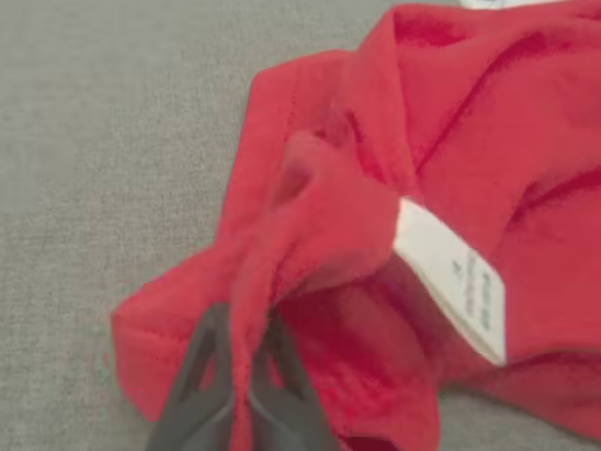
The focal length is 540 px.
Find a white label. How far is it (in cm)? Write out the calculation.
Pixel: (461, 280)
Opposite edges: (400, 209), (505, 335)
Span in the image = √((505 − 400)² + (335 − 209)²) = 164 px
Actual span ≈ 3.2 cm
Depth = focal length × actual span / span in the image = 540 × 3.2 / 164 = 10.5 cm
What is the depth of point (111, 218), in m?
0.168
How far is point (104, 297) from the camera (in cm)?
15.0
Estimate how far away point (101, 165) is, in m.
0.183
